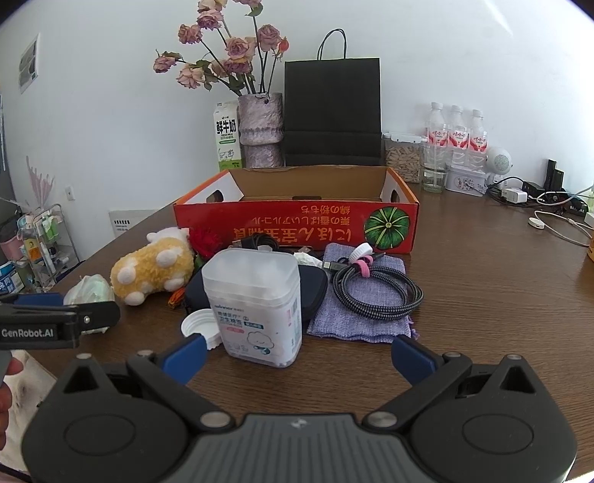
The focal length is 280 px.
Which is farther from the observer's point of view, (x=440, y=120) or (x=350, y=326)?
(x=440, y=120)

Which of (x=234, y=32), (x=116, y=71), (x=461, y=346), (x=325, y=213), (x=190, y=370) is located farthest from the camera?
(x=116, y=71)

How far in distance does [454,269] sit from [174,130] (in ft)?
3.24

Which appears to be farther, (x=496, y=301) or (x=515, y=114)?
(x=515, y=114)

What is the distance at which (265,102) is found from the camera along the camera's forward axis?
690 mm

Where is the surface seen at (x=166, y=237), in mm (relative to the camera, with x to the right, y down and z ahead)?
(-152, -7, 307)

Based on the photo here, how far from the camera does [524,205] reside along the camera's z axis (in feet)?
1.82

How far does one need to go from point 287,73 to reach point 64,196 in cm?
149.5

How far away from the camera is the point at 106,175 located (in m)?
1.10

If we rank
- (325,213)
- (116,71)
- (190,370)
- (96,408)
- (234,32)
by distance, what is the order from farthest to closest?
1. (116,71)
2. (234,32)
3. (325,213)
4. (190,370)
5. (96,408)

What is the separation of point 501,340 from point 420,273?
130 millimetres

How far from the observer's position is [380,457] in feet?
0.13

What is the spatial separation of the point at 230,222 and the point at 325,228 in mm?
123

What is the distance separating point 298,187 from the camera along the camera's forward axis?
536 millimetres

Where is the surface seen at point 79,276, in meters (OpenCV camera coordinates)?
(-0.349, 0.046, 0.354)

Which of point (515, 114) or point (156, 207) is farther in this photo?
point (156, 207)

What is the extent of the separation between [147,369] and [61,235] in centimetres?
202.5

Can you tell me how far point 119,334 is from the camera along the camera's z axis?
241 millimetres

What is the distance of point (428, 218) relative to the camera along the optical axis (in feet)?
1.55

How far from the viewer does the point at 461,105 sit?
634 mm

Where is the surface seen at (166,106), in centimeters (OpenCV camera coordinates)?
(-47.6, -50.8, 88.3)

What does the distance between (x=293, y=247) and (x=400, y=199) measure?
17.4cm

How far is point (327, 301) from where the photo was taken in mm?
262
